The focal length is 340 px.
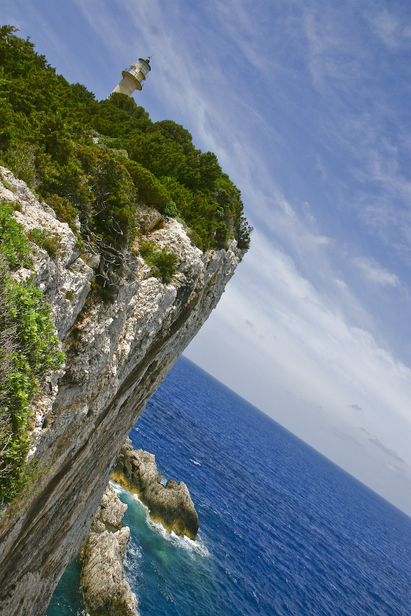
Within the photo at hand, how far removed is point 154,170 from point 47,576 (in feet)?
77.8

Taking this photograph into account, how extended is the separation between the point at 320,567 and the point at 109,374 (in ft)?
216

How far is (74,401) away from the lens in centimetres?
1238

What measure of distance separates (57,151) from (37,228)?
5.27 metres

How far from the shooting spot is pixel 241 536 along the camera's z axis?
50.5 meters

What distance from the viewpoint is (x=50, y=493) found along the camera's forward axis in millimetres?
13242

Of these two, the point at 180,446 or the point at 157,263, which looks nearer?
the point at 157,263

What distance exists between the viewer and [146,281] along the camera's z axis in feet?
52.2

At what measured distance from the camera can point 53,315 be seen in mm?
10539

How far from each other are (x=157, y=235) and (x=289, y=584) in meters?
52.8

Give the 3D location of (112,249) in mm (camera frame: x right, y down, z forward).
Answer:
(-3839, -2428, 14008)

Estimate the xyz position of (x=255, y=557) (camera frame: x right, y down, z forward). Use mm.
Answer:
(6988, 34896, 47531)

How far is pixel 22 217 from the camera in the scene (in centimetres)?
1049

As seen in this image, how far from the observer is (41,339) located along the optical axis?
31.6ft

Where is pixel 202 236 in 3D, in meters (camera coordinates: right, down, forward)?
(-0.19, -4.42, 20.89)

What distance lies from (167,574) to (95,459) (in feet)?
79.2

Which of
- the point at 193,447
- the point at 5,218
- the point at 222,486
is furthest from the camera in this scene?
the point at 193,447

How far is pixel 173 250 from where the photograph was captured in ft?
56.8

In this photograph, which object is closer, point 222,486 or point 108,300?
point 108,300

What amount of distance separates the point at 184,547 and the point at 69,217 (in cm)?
4046

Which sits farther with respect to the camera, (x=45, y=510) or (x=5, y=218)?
(x=45, y=510)

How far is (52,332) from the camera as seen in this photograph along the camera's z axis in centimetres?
1018

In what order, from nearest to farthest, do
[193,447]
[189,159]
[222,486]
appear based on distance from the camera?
[189,159] → [222,486] → [193,447]
